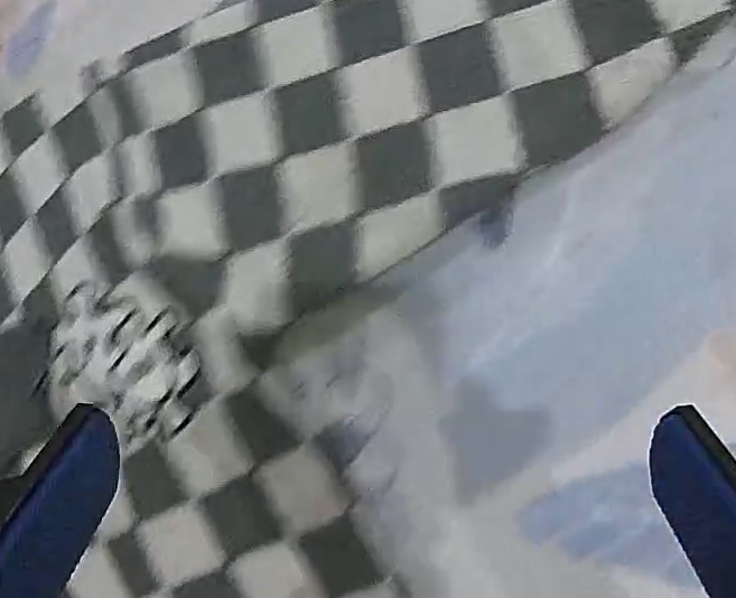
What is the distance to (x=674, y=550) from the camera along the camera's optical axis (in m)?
0.343

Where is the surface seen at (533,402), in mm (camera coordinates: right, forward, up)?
(91, 374, -58)

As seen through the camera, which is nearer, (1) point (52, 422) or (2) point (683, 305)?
(2) point (683, 305)

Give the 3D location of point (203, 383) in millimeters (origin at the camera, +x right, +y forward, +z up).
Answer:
(-101, 418, -53)

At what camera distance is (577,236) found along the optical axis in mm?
367

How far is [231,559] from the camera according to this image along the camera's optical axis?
0.404 metres

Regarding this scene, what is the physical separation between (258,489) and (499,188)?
22.5cm

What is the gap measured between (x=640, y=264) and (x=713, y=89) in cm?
10.8

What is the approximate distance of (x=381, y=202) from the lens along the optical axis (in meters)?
0.381

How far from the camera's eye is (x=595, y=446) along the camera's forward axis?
362 mm

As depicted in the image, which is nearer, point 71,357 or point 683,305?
point 683,305

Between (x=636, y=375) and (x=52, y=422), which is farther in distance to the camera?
(x=52, y=422)

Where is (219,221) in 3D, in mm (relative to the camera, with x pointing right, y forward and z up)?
(-91, 415, 47)

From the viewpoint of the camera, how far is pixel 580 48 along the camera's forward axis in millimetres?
349

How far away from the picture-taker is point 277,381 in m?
0.399

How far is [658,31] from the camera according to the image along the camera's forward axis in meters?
0.327

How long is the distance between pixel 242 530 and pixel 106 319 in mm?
163

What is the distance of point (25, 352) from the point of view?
47.1 cm

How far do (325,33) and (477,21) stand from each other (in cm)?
9.7

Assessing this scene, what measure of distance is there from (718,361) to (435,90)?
0.721 feet

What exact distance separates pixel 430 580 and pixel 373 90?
291 millimetres
